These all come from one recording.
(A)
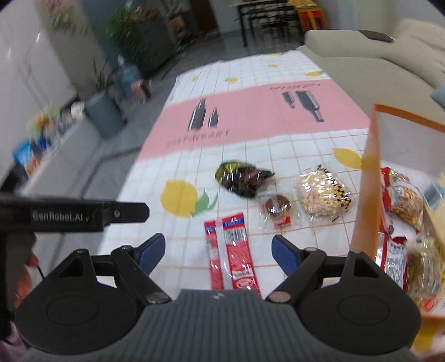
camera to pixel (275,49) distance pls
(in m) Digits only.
2.33

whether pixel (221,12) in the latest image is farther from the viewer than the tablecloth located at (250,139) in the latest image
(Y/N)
Y.

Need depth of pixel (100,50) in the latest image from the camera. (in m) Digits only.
1.92

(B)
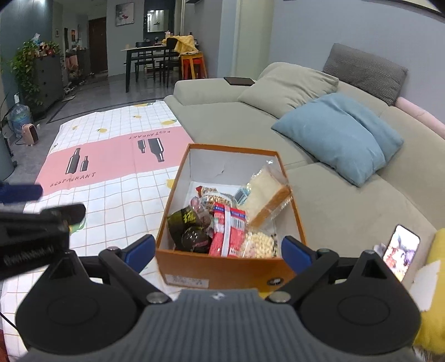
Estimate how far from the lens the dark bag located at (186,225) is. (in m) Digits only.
0.32

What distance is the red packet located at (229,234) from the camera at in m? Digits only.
0.34

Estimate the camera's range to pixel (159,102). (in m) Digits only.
1.10

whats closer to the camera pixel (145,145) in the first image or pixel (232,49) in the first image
pixel (145,145) in the first image

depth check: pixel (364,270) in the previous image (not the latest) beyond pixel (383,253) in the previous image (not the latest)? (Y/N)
N.

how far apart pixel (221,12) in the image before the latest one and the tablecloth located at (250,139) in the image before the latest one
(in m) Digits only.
4.95

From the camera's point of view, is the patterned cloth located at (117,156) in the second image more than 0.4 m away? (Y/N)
Y.

